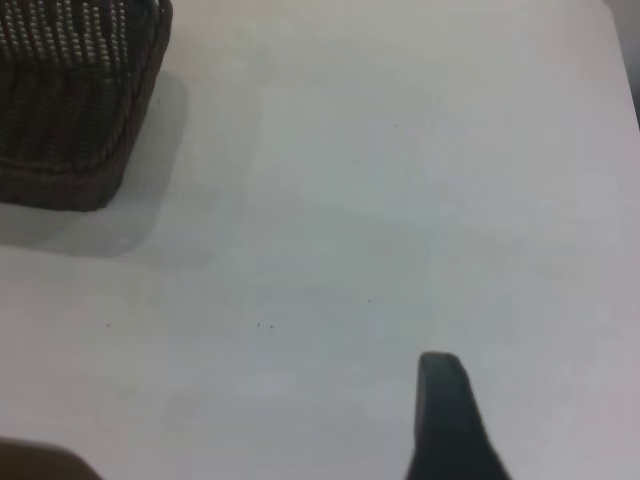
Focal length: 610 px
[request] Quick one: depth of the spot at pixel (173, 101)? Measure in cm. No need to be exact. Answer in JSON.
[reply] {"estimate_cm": 56}
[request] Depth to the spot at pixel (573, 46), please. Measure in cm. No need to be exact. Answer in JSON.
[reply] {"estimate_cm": 65}
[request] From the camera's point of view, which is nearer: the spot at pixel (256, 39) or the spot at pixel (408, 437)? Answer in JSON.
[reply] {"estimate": "spot at pixel (408, 437)"}
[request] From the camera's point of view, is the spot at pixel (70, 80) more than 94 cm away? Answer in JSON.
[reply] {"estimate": false}
